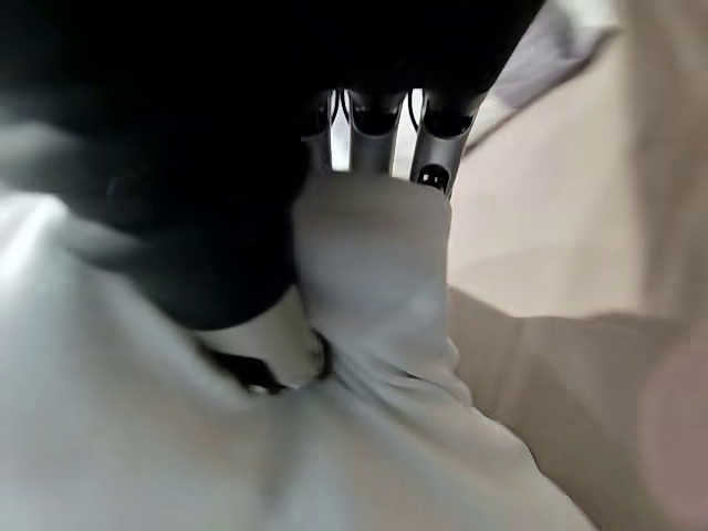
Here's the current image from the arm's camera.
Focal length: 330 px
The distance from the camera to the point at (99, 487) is eleven centimetres.
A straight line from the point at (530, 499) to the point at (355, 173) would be thirteen centimetres long.
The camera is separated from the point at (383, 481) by twelve centimetres.
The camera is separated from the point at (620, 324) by seventeen centimetres.
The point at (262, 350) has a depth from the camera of eleven centimetres.
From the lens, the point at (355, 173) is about ten centimetres away.
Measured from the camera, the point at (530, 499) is twelve centimetres away.
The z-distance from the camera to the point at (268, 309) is ten centimetres.
